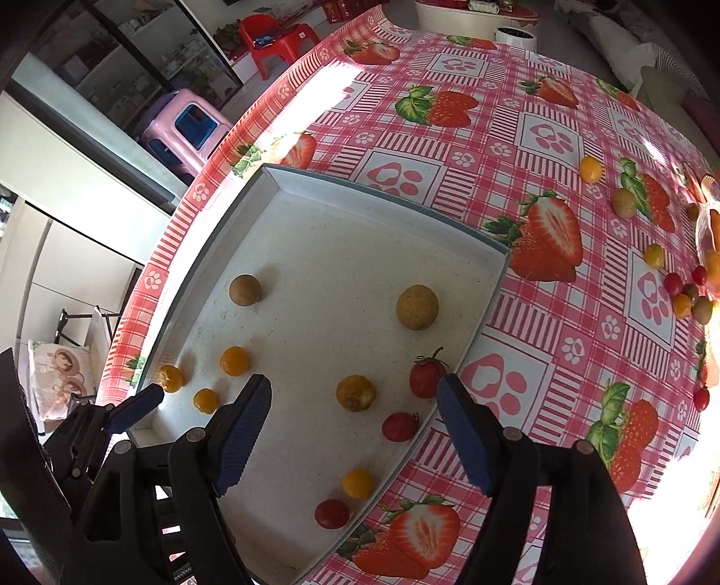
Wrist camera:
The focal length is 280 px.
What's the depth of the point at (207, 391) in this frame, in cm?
About 18.5 centimeters.
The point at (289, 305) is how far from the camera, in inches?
7.9 inches, roughly.
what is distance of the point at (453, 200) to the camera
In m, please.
Looks like 0.191 meters.
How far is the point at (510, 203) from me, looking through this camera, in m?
0.178 meters.
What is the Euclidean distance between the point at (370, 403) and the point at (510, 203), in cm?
The distance is about 17.8 centimeters.
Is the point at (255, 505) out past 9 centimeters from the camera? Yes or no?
yes
